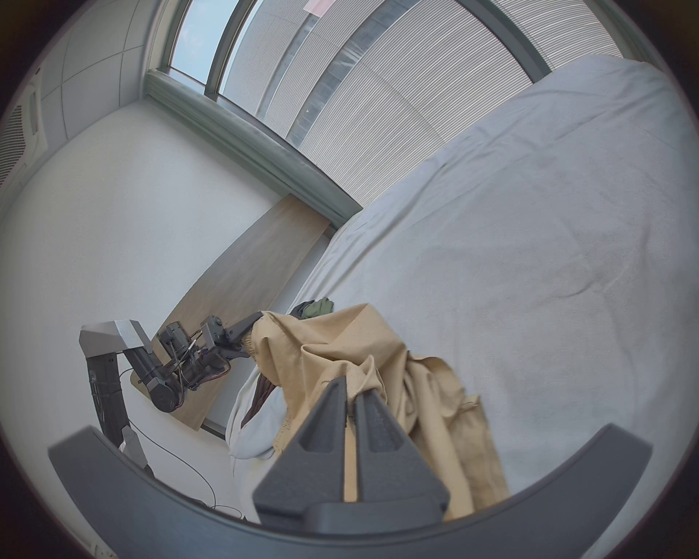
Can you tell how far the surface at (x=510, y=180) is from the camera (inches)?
around 9.5 inches
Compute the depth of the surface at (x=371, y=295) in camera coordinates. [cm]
around 40.4 centimeters
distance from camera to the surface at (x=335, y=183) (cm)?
around 124.2 centimeters
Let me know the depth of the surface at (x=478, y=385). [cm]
around 13.7 centimeters
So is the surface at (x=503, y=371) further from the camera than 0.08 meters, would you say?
yep
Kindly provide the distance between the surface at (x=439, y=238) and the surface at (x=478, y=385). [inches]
around 10.4 inches
